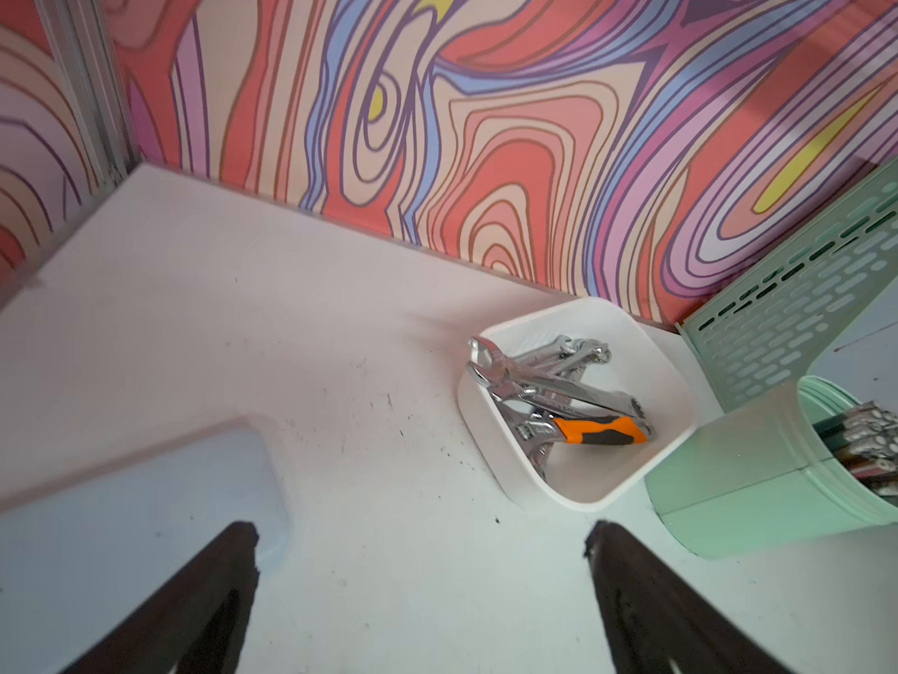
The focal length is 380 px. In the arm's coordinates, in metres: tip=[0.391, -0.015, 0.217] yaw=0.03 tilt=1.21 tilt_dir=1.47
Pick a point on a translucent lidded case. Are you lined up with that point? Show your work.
Translucent lidded case: at (75, 525)
Going straight down, the gripper lands at: (321, 628)
Offset right in the image ≈ -0.146 m
Offset up in the image ≈ 0.037 m
Image right, in the arm's axes = (cos(yaw), sin(yaw)) = (cos(0.03), sin(0.03)) = (1.000, 0.030)
Image up, in the arm's axes = (-sin(yaw), cos(yaw)) = (-0.030, 1.000)
Move = offset right · image right + offset up · image up = -0.146 · (1.000, 0.030) + 0.037 · (-0.030, 1.000) = (-0.147, 0.033) m
New position = tip + move = (0.391, -0.015) + (-0.147, 0.033) = (0.244, 0.018) m
Length of the move = √((-0.147)² + 0.033²) = 0.151 m
Lined up (within 0.02 m)? 0.151 ≥ 0.02, so no
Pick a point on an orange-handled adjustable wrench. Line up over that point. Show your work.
Orange-handled adjustable wrench: at (596, 431)
Going straight down, the gripper lands at: (321, 628)
Offset right in the image ≈ 0.241 m
Offset up in the image ≈ 0.153 m
Image right, in the arm's axes = (cos(yaw), sin(yaw)) = (cos(0.03), sin(0.03)) = (1.000, 0.030)
Image up, in the arm's axes = (-sin(yaw), cos(yaw)) = (-0.030, 1.000)
Move = offset right · image right + offset up · image up = 0.241 · (1.000, 0.030) + 0.153 · (-0.030, 1.000) = (0.236, 0.160) m
New position = tip + move = (0.391, -0.015) + (0.236, 0.160) = (0.627, 0.145) m
Length of the move = √(0.236² + 0.160²) = 0.285 m
Lined up already (within 0.02 m)? 0.285 ≥ 0.02, so no
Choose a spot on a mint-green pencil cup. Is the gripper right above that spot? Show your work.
Mint-green pencil cup: at (746, 467)
Going straight down, the gripper lands at: (321, 628)
Offset right in the image ≈ 0.311 m
Offset up in the image ≈ 0.099 m
Image right, in the arm's axes = (cos(yaw), sin(yaw)) = (cos(0.03), sin(0.03)) = (1.000, 0.030)
Image up, in the arm's axes = (-sin(yaw), cos(yaw)) = (-0.030, 1.000)
Move = offset right · image right + offset up · image up = 0.311 · (1.000, 0.030) + 0.099 · (-0.030, 1.000) = (0.308, 0.108) m
New position = tip + move = (0.391, -0.015) + (0.308, 0.108) = (0.699, 0.093) m
Length of the move = √(0.308² + 0.108²) = 0.326 m
Lined up (within 0.02 m)? 0.326 ≥ 0.02, so no
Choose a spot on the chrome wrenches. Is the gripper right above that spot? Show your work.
Chrome wrenches: at (541, 374)
Going straight down, the gripper lands at: (321, 628)
Offset right in the image ≈ 0.191 m
Offset up in the image ≈ 0.206 m
Image right, in the arm's axes = (cos(yaw), sin(yaw)) = (cos(0.03), sin(0.03)) = (1.000, 0.030)
Image up, in the arm's axes = (-sin(yaw), cos(yaw)) = (-0.030, 1.000)
Move = offset right · image right + offset up · image up = 0.191 · (1.000, 0.030) + 0.206 · (-0.030, 1.000) = (0.185, 0.212) m
New position = tip + move = (0.391, -0.015) + (0.185, 0.212) = (0.576, 0.197) m
Length of the move = √(0.185² + 0.212²) = 0.281 m
Lined up (within 0.02 m)? 0.281 ≥ 0.02, so no
